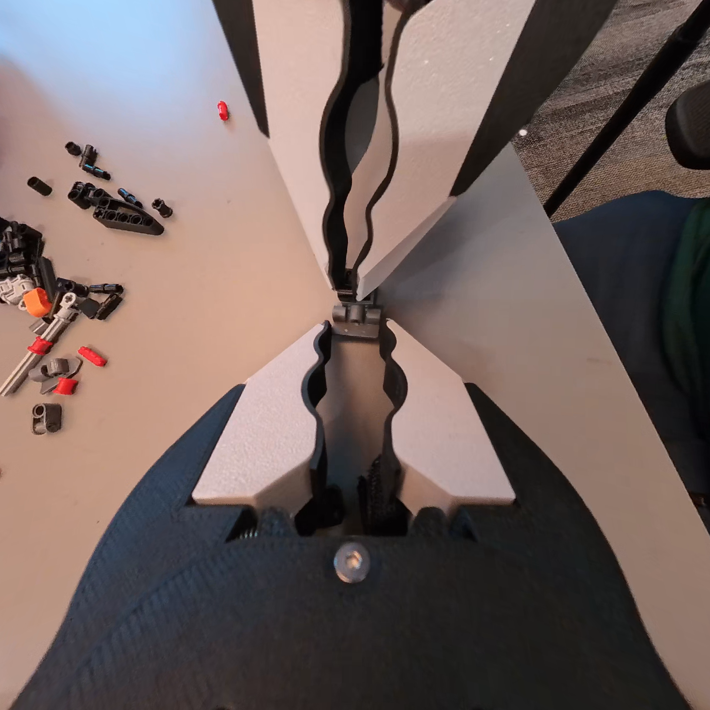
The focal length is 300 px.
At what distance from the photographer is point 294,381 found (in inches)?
3.74

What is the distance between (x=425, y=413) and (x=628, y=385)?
0.397 ft

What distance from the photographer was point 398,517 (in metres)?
0.133

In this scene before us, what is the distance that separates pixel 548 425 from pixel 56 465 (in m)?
0.241

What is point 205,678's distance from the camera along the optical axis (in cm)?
3.8

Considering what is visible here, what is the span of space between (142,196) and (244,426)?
0.187 metres

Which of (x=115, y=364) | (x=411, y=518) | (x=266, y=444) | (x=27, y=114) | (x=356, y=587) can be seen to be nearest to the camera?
(x=356, y=587)

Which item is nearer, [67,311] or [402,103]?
[402,103]

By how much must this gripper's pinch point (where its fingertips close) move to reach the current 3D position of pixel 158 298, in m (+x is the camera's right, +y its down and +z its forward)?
(-0.110, -0.016, 0.015)

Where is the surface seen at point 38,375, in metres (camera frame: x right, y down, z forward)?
(-0.163, 0.010, 0.154)

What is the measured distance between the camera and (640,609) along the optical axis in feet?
0.391

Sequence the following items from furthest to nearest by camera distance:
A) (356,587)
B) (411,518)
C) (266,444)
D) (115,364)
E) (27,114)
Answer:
(27,114) > (115,364) > (411,518) > (266,444) > (356,587)

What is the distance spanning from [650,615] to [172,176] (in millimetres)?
322

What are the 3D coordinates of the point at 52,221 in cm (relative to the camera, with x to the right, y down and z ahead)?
(-18.7, -8.3, 18.4)

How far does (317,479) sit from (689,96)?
1.277ft

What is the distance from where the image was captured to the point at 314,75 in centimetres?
7.9

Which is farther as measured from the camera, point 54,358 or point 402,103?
point 54,358

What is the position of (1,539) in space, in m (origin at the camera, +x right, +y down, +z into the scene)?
(-0.170, 0.089, 0.143)

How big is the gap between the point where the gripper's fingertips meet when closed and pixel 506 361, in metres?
0.076

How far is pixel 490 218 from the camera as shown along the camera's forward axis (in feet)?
0.536

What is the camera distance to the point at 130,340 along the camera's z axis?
0.532 feet

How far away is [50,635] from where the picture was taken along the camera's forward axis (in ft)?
0.435

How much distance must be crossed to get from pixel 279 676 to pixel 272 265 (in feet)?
0.531

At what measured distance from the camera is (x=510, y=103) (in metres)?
0.070

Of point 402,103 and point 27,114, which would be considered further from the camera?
point 27,114

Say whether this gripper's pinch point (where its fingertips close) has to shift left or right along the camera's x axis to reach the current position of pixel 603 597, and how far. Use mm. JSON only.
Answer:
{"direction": "right", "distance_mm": 40}

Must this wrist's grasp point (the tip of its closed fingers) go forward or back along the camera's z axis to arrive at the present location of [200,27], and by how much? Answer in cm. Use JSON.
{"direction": "forward", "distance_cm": 6.1}
